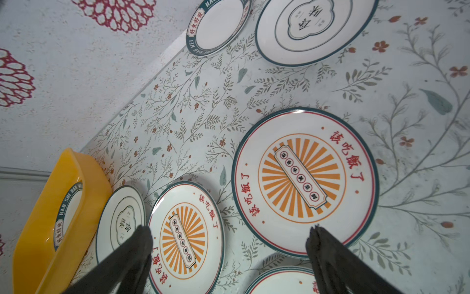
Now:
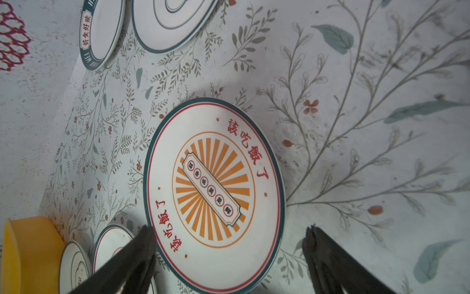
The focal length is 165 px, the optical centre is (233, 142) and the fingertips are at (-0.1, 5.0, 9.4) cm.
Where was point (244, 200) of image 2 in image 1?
[332, 192]
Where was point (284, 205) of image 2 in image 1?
[376, 203]
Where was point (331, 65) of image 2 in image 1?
[430, 119]
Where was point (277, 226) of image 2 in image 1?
[366, 217]
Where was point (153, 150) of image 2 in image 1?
[251, 134]
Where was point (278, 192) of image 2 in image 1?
[374, 192]
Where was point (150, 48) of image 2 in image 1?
[268, 58]
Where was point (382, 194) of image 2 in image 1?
[454, 215]
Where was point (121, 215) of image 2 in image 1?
[190, 177]
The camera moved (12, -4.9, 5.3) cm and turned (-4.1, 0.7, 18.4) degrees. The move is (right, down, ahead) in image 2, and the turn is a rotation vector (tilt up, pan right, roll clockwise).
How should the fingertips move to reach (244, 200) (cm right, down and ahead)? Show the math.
Same point in image 1: (332, 192)
Lens distortion: small
With the camera's turn undone = (332, 192) rotated by (4.1, -0.7, -18.4) degrees = (337, 147)
Parallax in x = 337 - 244 = 93 px
Pixels from centre = 337 - 233 = 104 px
Depth = (focal length · move right - pixels from centre · move ahead) / parallax = (165 · 12 - 104 · 5.3) / 93 = (1980 - 551.2) / 93 = 1428.8 / 93 = 15.4 cm
Right of the camera ≈ 1.0 cm
Down from the camera ≈ 5.0 cm
Offset = (right, down, depth) - fingertips = (1.0, 5.0, 15.4) - (-0.1, 5.0, 9.4) = (1.1, 0.0, 6.0) cm
Would the fingertips close on that exact spot? no
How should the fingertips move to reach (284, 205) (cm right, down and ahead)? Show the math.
Same point in image 1: (376, 203)
Lens distortion: small
With the camera's turn undone = (376, 203) rotated by (4.1, -0.7, -18.4) degrees = (380, 143)
Parallax in x = 380 - 284 = 96 px
Pixels from centre = 380 - 233 = 147 px
Depth = (focal length · move right - pixels from centre · move ahead) / parallax = (165 · 12 - 147 · 5.3) / 96 = (1980 - 779.1) / 96 = 1200.9 / 96 = 12.5 cm
Right of the camera ≈ 3.9 cm
Down from the camera ≈ 4.5 cm
Offset = (right, down, depth) - fingertips = (3.9, 4.5, 12.5) - (-0.1, 5.0, 9.4) = (4.0, -0.5, 3.1) cm
Would the fingertips close on that exact spot? no
